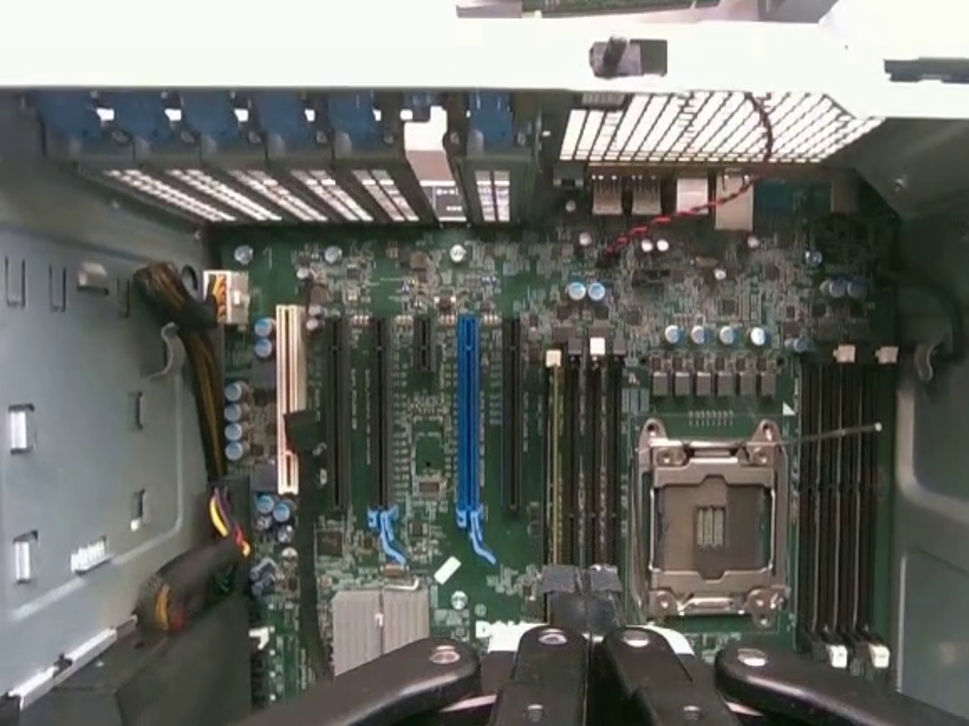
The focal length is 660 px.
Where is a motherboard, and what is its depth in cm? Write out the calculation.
Position in the image: (542, 413)
Opposite edges: (231, 466), (887, 406)
Span in pixels = √((887 - 231)² + (466 - 406)²) = 659 px
Real span ≈ 31.8 cm
Depth = focal length · real span / span in pixels = 660 · 31.8 / 659 = 31.8 cm
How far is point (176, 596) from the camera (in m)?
0.245
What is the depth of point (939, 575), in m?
0.291
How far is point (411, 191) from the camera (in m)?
0.248
